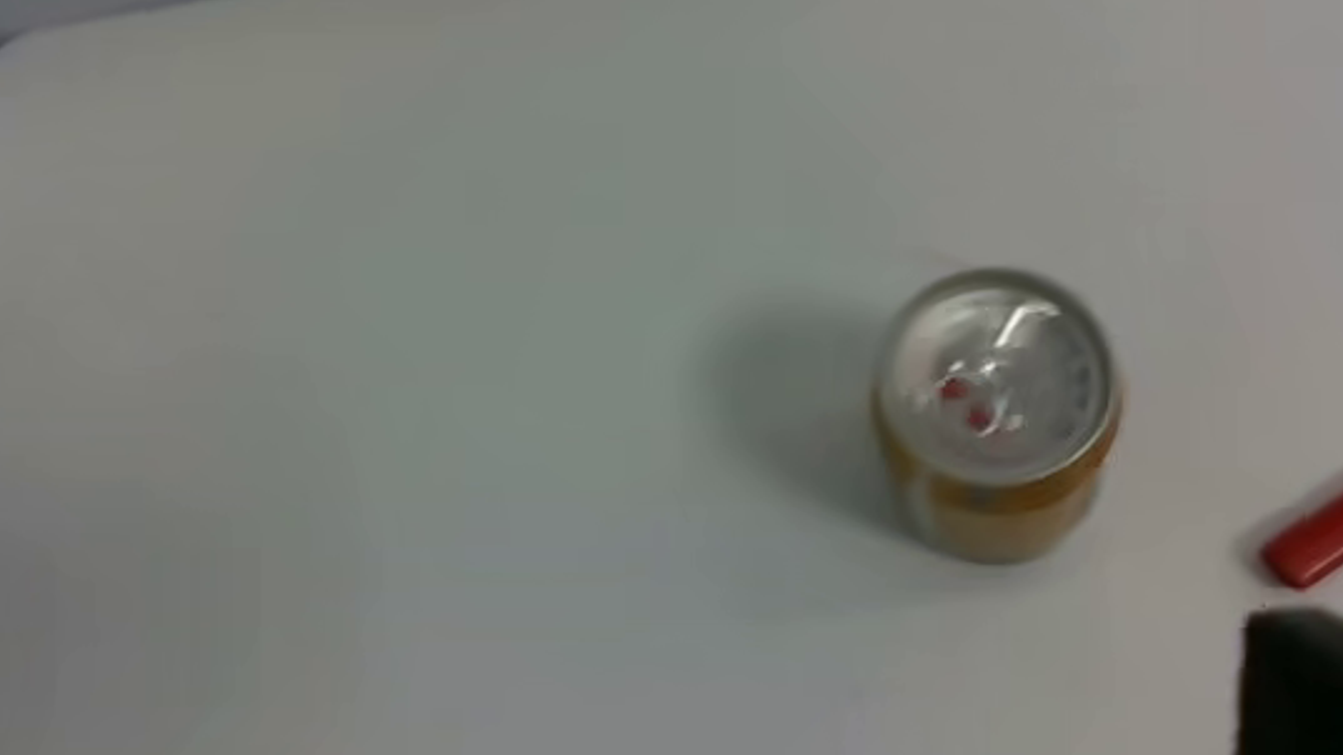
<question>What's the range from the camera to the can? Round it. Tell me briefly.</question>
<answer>The depth of the can is 40 cm.</answer>
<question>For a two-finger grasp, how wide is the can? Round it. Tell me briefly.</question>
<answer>The can has a width of 6 cm.</answer>
